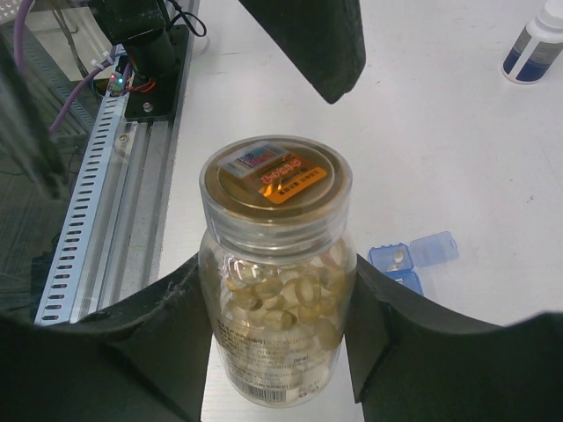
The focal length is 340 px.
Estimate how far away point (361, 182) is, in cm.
39.7
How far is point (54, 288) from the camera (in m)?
0.369
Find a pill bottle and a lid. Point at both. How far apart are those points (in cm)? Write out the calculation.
Pill bottle: pixel (278, 254), depth ≈ 8.5 cm
Lid: pixel (276, 191), depth ≈ 8.1 cm
Offset in the image plane ≈ 1.5 cm
Depth offset = 8.5 - 8.1 = 0.4 cm
Straight-line distance = √(offset in the image plane² + depth offset²) = √(1.5² + 0.4²) = 1.6 cm
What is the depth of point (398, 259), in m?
0.332
